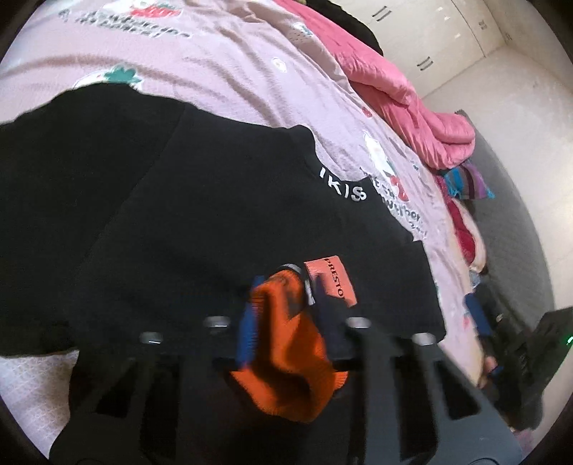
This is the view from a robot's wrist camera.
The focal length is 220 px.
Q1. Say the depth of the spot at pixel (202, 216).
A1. In camera coordinates, the spot at pixel (202, 216) has a depth of 116 millimeters.

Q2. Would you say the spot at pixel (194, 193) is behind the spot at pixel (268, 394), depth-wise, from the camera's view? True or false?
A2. True.

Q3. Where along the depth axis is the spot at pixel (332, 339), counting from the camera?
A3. In this image, the depth of the spot at pixel (332, 339) is roughly 70 millimeters.

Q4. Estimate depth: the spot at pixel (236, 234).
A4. The spot at pixel (236, 234) lies at roughly 127 millimeters from the camera.

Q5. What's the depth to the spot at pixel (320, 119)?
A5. The spot at pixel (320, 119) appears at a camera distance of 305 millimeters.

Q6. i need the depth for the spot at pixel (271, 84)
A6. The camera is separated from the spot at pixel (271, 84) by 240 millimeters.

